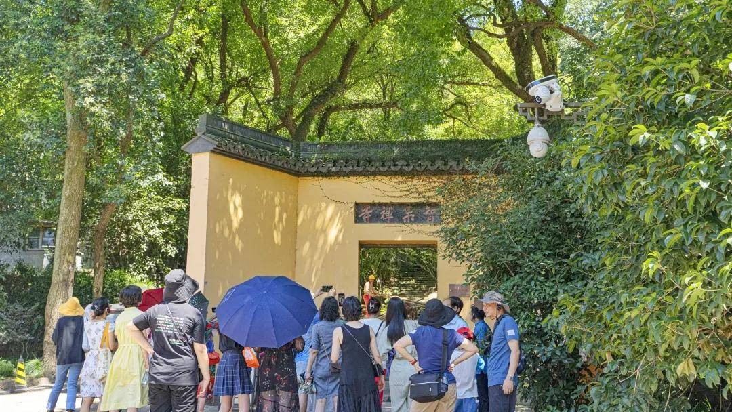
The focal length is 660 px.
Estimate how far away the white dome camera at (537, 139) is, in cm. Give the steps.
Edge pixels: (540, 123), (535, 157)
Physical size ~ 34.3 cm
Apparent size = sqrt((540 - 535)**2 + (157 - 123)**2) = 34 px
Distance from the camera = focal length * physical size / apparent size = 660 * 34.3 / 34 = 665.8 cm
